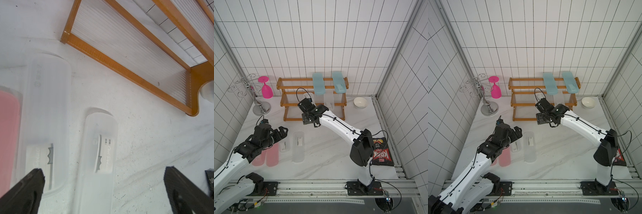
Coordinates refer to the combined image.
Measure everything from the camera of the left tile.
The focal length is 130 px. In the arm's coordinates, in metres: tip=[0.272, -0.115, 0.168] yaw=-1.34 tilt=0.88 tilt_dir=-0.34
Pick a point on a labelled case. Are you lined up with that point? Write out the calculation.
Labelled case: at (48, 124)
Spot straight below the gripper: (50, 150)
Error right in the image: about -0.007 m
Error up in the image: about 0.041 m
Image right, in the arm's axes = (cos(yaw), sin(yaw)) = (cos(-1.34), sin(-1.34)) = (0.229, -0.973)
Image up, in the arm's axes = (-sin(yaw), cos(yaw)) = (0.973, 0.229)
Move = error right * image right + error up * image up = -0.007 * (0.229, -0.973) + 0.041 * (0.973, 0.229) = (0.038, 0.016) m
Target = tip + move = (0.272, -0.115) + (0.038, 0.016) = (0.310, -0.099) m
Length of the move = sqrt(0.038^2 + 0.016^2) = 0.041 m
Lined up (within 0.02 m)? 0.041 >= 0.02, so no
